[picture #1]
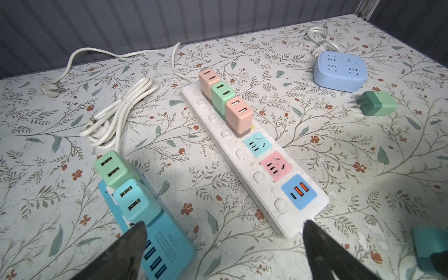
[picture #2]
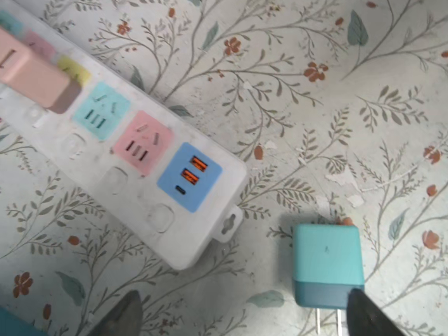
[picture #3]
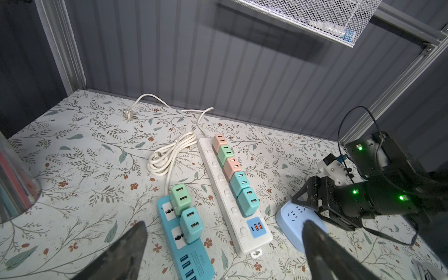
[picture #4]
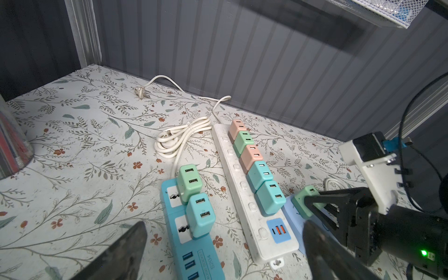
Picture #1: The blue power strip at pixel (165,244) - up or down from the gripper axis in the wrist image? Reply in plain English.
To point right at the blue power strip at pixel (165,244), the image-frame shift for the gripper is down.
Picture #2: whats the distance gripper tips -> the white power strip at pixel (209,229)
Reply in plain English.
The separation between the fingertips and the white power strip at pixel (209,229) measures 3.0 inches.
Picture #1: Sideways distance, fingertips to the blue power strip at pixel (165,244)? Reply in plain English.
Lining my fingers up with the blue power strip at pixel (165,244) takes a sideways move of 2.6 inches left.
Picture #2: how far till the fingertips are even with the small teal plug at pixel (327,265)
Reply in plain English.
Projected onto the approach axis, the distance from the fingertips to the small teal plug at pixel (327,265) comes to 2.1 inches.
